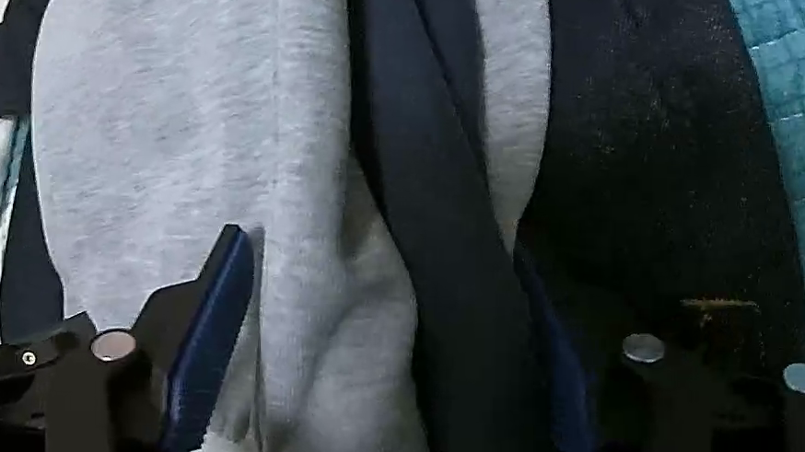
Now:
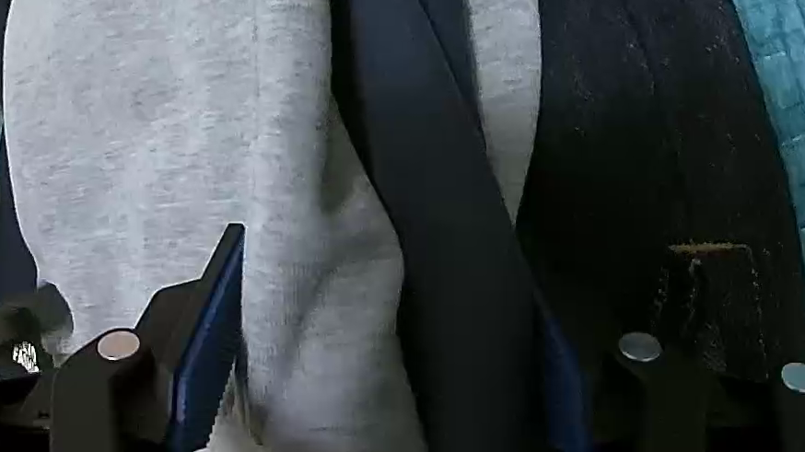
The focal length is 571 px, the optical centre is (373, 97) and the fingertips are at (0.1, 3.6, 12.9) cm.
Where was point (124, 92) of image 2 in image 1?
[150, 126]
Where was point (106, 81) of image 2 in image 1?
[132, 114]
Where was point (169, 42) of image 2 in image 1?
[192, 79]
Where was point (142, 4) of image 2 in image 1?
[167, 40]
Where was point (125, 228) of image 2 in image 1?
[151, 257]
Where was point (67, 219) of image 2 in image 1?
[96, 246]
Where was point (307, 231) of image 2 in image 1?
[325, 277]
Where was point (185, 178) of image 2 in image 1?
[198, 211]
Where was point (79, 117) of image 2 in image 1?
[106, 147]
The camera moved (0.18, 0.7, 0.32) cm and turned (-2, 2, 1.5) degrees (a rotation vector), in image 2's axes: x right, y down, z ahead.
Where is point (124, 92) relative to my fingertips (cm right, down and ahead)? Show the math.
In image 1: (150, 126)
Lens distortion: too large to triangulate
Estimated depth ≈ 14.4 cm
Right of the camera ≈ -6.7 cm
Down from the camera ≈ -0.1 cm
From the fingertips = (right, down, depth) − fingertips = (-6.7, -0.1, 14.4) − (0.1, 3.6, 12.9) = (-6.8, -3.7, 1.5) cm
Between the fingers? no
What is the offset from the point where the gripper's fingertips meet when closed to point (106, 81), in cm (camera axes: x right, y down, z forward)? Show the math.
In image 1: (132, 114)
Lens distortion: too large to triangulate
Estimated depth ≈ 14.8 cm
Right of the camera ≈ -7.5 cm
Down from the camera ≈ -0.4 cm
From the fingertips = (right, down, depth) − fingertips = (-7.5, -0.4, 14.8) − (0.1, 3.6, 12.9) = (-7.6, -4.0, 1.9) cm
Between the fingers? no
